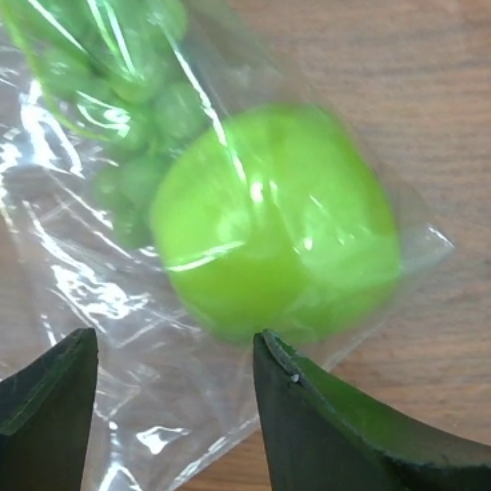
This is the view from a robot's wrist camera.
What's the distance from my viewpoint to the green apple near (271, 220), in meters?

0.141

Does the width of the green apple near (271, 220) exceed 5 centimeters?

Yep

